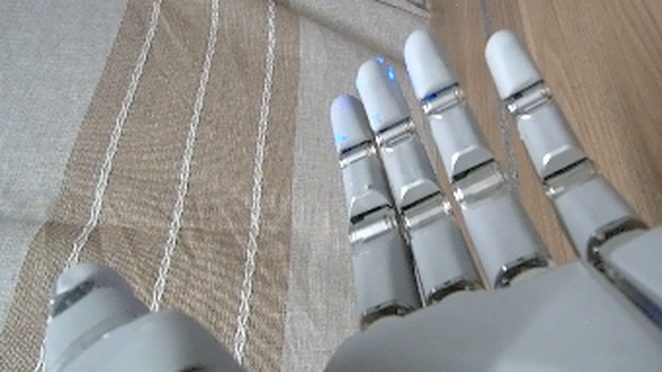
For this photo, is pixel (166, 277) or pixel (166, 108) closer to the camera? pixel (166, 277)
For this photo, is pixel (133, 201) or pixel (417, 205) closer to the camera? pixel (417, 205)
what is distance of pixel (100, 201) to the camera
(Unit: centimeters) 68
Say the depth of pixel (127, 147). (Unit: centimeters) 73
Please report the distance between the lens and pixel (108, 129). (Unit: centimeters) 74
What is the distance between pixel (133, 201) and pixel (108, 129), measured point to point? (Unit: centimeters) 14
